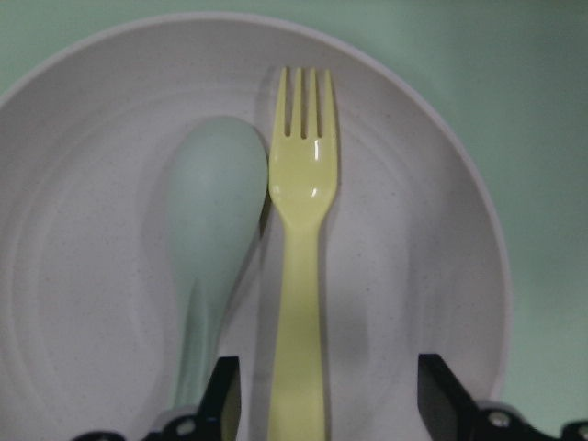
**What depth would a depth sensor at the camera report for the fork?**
154 millimeters

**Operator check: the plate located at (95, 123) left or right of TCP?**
Left

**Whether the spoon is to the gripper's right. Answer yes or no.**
No

